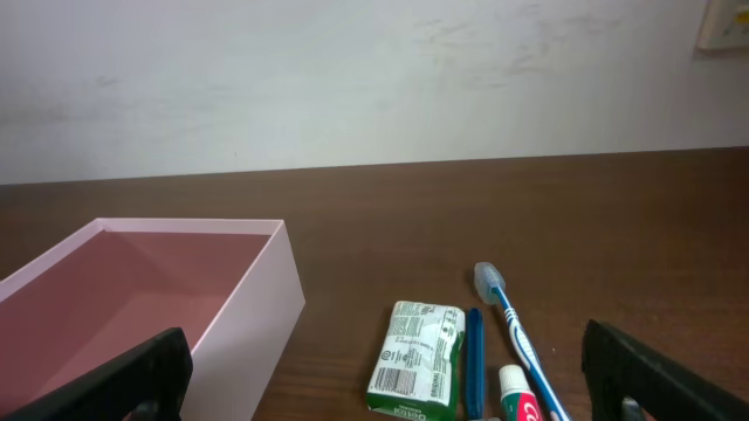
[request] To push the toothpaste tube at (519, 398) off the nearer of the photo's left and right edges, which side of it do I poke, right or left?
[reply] left
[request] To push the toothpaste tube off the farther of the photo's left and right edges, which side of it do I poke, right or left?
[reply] right
